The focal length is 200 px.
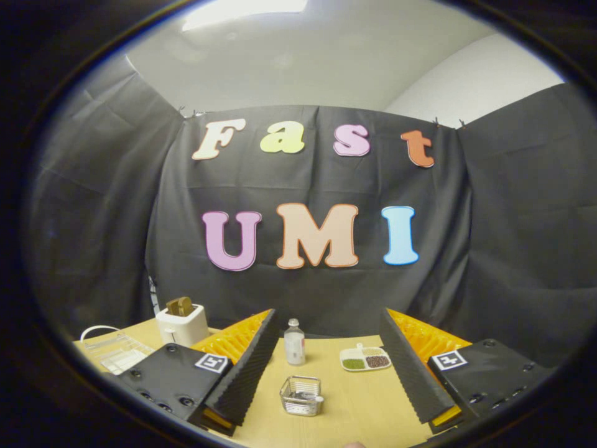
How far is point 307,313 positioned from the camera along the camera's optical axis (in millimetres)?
805

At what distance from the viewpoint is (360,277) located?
81.3 cm

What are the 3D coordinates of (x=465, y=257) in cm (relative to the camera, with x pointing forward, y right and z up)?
(76.2, 83.2, -18.9)

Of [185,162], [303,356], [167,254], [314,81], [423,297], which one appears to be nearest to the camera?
[303,356]

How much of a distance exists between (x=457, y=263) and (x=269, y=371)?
3.210 feet

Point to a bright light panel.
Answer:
(242, 10)

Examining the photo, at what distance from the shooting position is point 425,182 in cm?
90.9

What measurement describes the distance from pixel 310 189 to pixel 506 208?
3.225 feet

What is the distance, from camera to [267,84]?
194.4cm

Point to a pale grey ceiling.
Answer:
(303, 68)

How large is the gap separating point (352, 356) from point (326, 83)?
3.031 meters

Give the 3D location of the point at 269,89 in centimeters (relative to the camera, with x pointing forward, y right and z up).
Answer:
(203.6, -46.2, 194.6)

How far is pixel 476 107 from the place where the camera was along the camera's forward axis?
2.628ft

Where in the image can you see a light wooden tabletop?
[359, 404]

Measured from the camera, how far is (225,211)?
94.1cm

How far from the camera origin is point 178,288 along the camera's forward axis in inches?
34.40

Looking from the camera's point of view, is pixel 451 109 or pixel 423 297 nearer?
pixel 423 297

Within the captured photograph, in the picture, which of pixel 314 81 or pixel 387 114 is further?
pixel 314 81

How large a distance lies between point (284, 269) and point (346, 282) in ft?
0.897

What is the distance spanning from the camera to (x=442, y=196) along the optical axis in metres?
0.860
